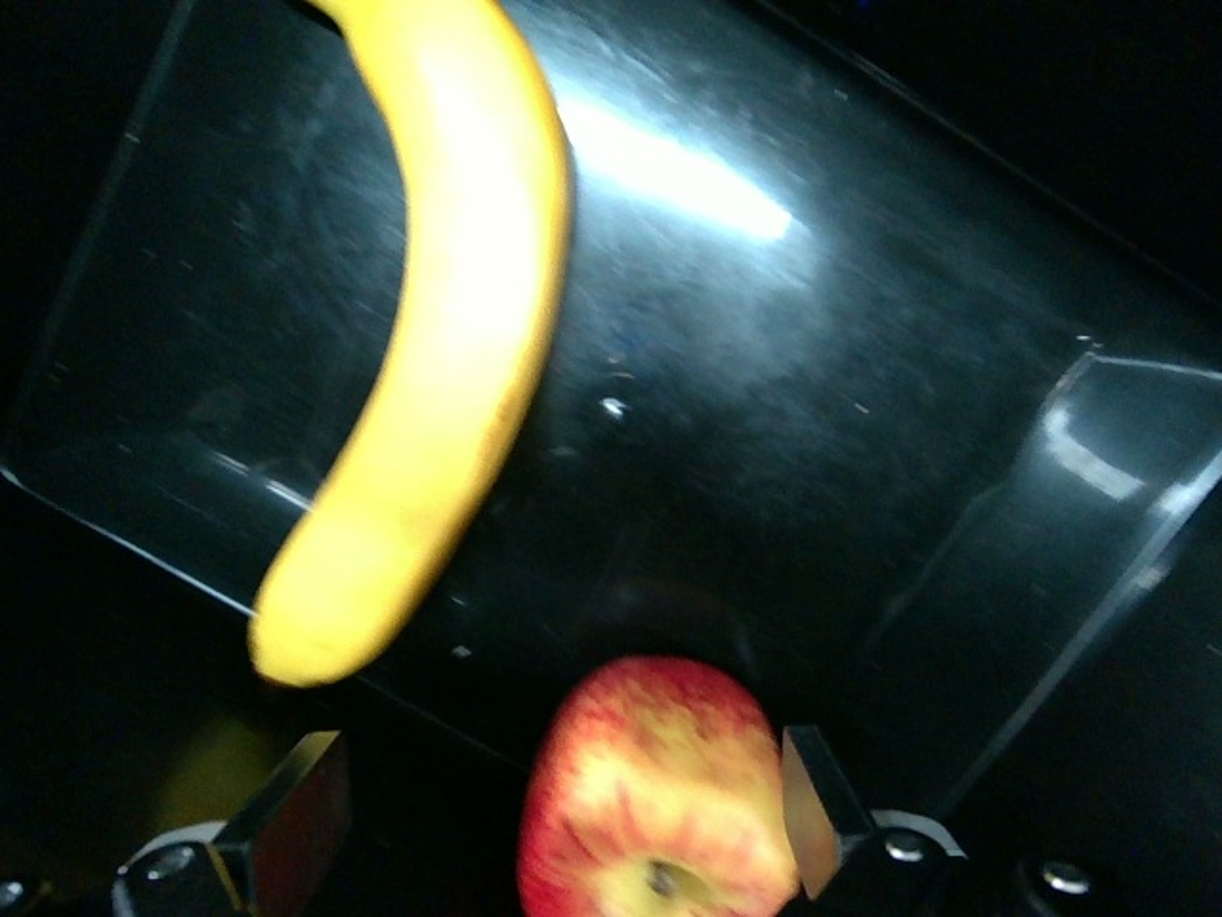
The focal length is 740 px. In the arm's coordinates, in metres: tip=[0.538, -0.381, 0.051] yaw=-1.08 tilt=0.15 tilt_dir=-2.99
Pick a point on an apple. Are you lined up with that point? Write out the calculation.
Apple: at (652, 812)
Where the gripper would land: (579, 697)
Offset right in the image: about 0.018 m
Offset up in the image: about -0.012 m
Image right, in the arm's axes = (cos(yaw), sin(yaw)) = (cos(-1.08), sin(-1.08)) = (0.471, -0.882)
Image up, in the arm's axes = (-sin(yaw), cos(yaw)) = (0.882, 0.471)
Move = offset right * image right + offset up * image up = 0.018 * (0.471, -0.882) + (-0.012) * (0.882, 0.471) = (-0.002, -0.022) m
Target = tip + move = (0.538, -0.381) + (-0.002, -0.022) = (0.536, -0.403) m
Distance to move = sqrt((-0.002)^2 + (-0.022)^2) = 0.022 m
Lined up (within 0.02 m)? 0.022 >= 0.02, so no
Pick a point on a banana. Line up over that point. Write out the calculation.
Banana: at (451, 75)
Where the gripper would land: (579, 697)
Offset right in the image: about -0.022 m
Offset up in the image: about 0.143 m
Image right, in the arm's axes = (cos(yaw), sin(yaw)) = (cos(-1.08), sin(-1.08)) = (0.471, -0.882)
Image up, in the arm's axes = (-sin(yaw), cos(yaw)) = (0.882, 0.471)
Move = offset right * image right + offset up * image up = -0.022 * (0.471, -0.882) + 0.143 * (0.882, 0.471) = (0.116, 0.087) m
Target = tip + move = (0.538, -0.381) + (0.116, 0.087) = (0.654, -0.294) m
Distance to move = sqrt(0.116^2 + 0.087^2) = 0.145 m
Lined up to begin with (within 0.02 m)? 0.145 >= 0.02, so no
